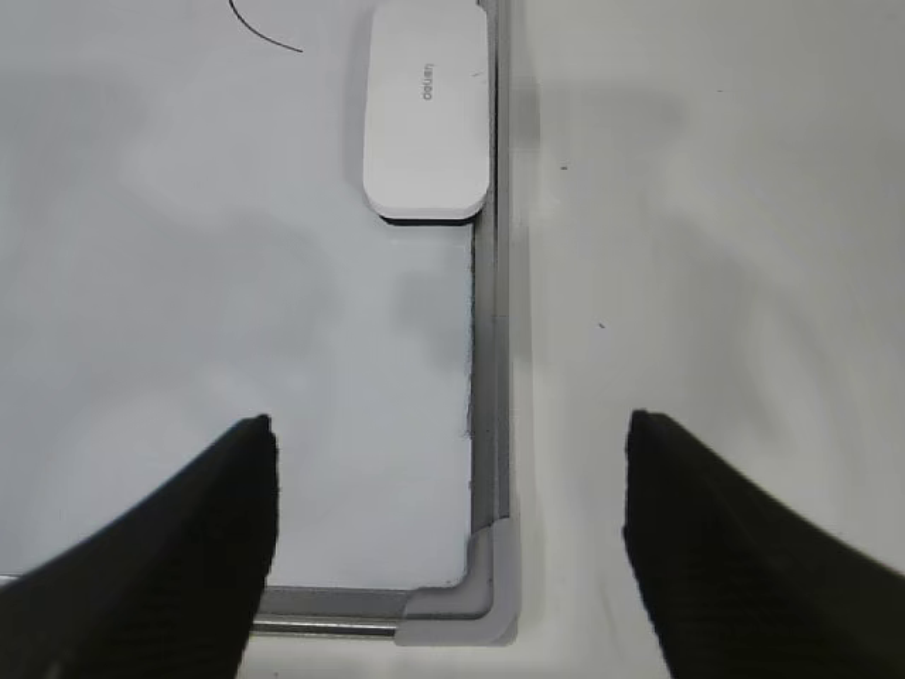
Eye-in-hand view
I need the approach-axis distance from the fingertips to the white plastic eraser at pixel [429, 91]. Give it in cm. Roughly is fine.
28
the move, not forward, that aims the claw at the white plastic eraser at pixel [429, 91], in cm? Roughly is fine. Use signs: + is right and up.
(+0, +3)
